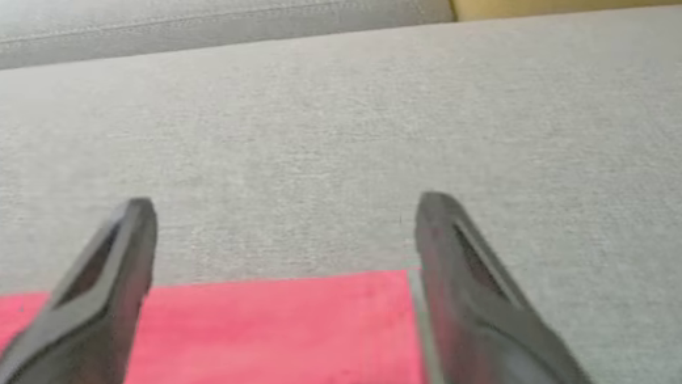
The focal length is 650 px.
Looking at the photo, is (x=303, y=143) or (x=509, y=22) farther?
(x=509, y=22)

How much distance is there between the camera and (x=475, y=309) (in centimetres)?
8.5

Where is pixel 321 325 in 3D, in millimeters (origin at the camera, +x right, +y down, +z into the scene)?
(-7, 43, 212)

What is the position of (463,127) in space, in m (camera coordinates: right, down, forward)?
(0.061, -0.033, 0.332)

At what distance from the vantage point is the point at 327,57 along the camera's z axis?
0.421m

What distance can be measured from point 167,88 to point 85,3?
0.298 meters

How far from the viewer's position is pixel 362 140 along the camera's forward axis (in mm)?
328

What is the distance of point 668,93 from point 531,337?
31.5cm

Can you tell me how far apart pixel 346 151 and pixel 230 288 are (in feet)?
0.381

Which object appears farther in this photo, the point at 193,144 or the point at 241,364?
the point at 193,144

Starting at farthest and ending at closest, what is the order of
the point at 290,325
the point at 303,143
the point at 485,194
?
1. the point at 303,143
2. the point at 485,194
3. the point at 290,325

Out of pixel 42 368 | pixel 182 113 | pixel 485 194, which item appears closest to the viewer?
pixel 42 368

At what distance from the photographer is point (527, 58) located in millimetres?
393

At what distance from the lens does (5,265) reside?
276 mm

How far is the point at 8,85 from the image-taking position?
43.1 cm

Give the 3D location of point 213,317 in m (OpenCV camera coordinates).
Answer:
(-0.044, 0.043, 0.219)

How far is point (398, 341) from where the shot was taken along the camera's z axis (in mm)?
198

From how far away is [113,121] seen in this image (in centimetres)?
36.6

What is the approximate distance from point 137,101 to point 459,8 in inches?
14.87

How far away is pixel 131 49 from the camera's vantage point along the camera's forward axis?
0.613 metres

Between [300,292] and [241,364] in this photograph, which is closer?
[241,364]

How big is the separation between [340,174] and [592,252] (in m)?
0.112

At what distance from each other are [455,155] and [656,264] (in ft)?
0.319
